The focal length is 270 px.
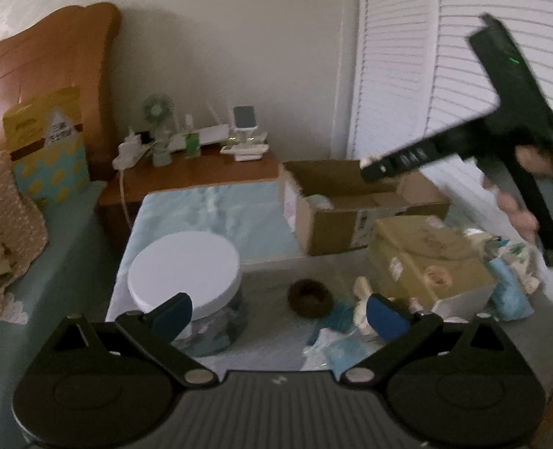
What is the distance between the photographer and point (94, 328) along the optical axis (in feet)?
0.252

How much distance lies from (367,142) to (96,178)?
35.80 inches

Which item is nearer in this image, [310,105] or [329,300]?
[329,300]

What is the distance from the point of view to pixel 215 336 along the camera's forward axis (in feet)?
0.704

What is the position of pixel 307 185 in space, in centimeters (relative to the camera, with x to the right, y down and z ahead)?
(4.9, -6.1, 42.2)

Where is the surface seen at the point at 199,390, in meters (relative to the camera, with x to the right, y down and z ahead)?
(-0.018, 0.038, 0.052)

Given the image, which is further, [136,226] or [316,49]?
[316,49]

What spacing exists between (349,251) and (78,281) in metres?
0.555

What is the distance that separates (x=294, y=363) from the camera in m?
0.215

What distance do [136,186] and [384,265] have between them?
60.0cm

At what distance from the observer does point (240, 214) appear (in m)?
0.410

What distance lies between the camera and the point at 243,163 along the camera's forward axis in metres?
0.735

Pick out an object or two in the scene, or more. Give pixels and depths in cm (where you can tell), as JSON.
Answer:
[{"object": "white lid", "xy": [185, 271], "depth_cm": 21.0}, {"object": "small white plush toy", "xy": [362, 304]}, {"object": "dark brown scrunchie", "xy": [310, 298], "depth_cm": 26.8}, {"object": "closed tan box", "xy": [425, 256], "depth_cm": 23.9}]

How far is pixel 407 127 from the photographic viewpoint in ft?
2.124

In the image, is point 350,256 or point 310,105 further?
point 310,105

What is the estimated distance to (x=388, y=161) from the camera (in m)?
0.180

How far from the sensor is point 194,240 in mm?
243

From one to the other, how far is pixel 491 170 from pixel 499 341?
153 millimetres
